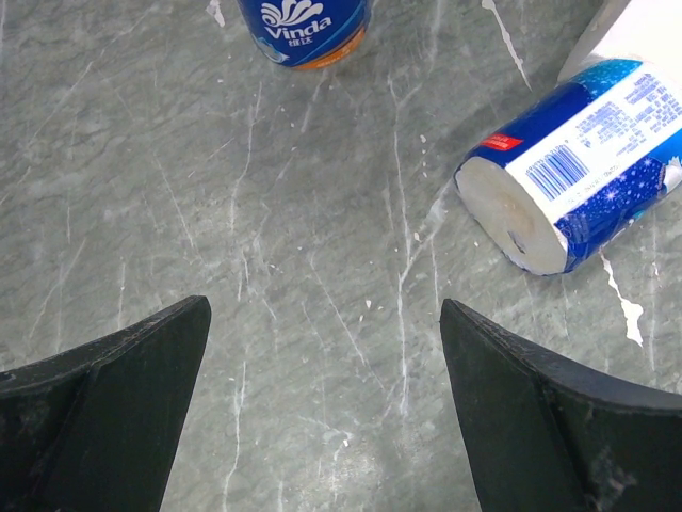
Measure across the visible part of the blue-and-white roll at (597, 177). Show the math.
True size ≈ 9.3 cm
Edges: (539, 103), (632, 221)
Size in the image = sqrt((632 - 539)^2 + (221 - 103)^2) = 150 px
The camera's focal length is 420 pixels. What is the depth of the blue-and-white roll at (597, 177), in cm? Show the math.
Distance = focal length * true size / size in the image = 420 * 9.3 / 150 = 26.0 cm
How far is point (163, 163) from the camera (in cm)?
35.4
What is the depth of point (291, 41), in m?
0.315
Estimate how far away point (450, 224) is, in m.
0.343
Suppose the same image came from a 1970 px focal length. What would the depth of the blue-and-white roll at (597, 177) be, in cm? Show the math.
Distance = focal length * true size / size in the image = 1970 * 9.3 / 150 = 122.1 cm
